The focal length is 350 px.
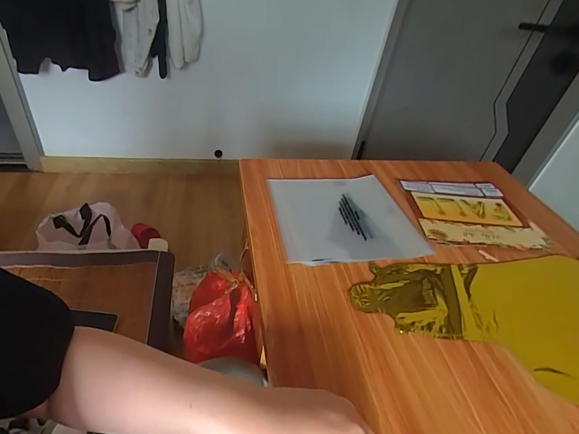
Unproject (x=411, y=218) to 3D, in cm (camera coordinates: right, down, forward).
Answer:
(19.1, 0.3, 58.3)

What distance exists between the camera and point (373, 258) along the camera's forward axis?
0.519m

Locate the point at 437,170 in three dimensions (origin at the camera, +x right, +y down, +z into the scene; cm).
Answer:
(30.0, -9.5, 75.8)

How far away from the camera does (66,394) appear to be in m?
0.307

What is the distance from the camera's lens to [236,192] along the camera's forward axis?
1841mm

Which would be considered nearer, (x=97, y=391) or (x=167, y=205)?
(x=97, y=391)

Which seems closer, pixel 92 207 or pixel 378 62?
pixel 92 207

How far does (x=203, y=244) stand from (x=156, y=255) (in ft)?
3.391

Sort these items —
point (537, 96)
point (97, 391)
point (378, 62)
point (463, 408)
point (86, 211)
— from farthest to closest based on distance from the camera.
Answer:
point (378, 62) > point (86, 211) > point (537, 96) > point (463, 408) > point (97, 391)

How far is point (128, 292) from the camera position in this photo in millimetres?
774

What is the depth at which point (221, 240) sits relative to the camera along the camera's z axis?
186.1 centimetres

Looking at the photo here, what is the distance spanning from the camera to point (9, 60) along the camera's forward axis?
4.232 ft

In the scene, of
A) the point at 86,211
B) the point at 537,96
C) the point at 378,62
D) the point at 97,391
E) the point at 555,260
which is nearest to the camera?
the point at 97,391

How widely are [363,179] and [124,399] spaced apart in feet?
1.624

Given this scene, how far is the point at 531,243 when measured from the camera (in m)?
0.586

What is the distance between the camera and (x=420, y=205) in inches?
24.57

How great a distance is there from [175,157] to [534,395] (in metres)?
1.764

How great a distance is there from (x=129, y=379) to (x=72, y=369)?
0.060 meters

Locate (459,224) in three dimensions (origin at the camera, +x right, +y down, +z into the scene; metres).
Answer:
(0.270, 0.013, 0.599)

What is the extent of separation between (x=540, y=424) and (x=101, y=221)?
99.1 centimetres

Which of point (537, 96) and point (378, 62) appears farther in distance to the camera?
point (378, 62)

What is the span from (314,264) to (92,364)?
11.37 inches

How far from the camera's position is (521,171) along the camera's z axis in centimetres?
93.6
